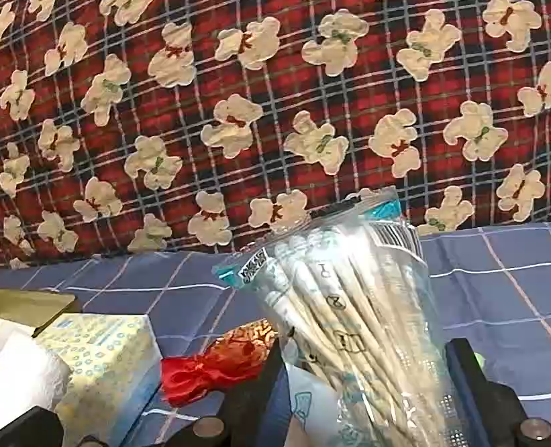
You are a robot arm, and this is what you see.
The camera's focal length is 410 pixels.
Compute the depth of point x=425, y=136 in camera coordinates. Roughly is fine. Roughly 0.44 m.
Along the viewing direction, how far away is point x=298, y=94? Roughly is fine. About 0.45 m from the camera.
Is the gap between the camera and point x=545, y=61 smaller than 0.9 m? Yes.
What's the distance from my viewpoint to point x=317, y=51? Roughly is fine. Somewhere near 0.42 m.
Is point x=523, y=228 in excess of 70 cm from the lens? No.
